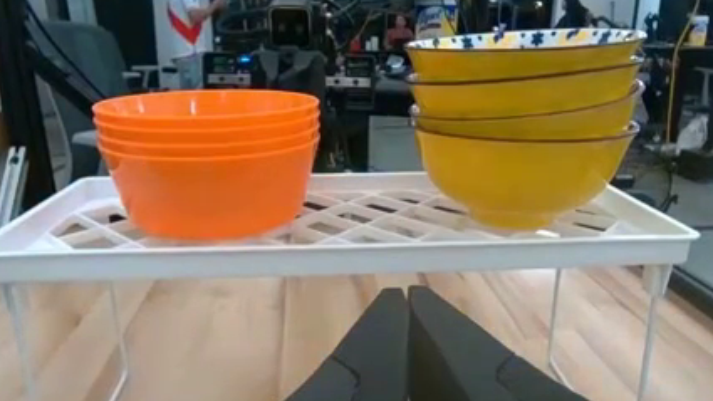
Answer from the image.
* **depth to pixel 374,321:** 87 mm.
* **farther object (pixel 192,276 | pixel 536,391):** Pixel 192,276.
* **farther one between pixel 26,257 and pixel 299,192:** Pixel 299,192.
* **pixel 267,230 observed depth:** 284 mm.
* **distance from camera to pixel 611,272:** 585 mm.
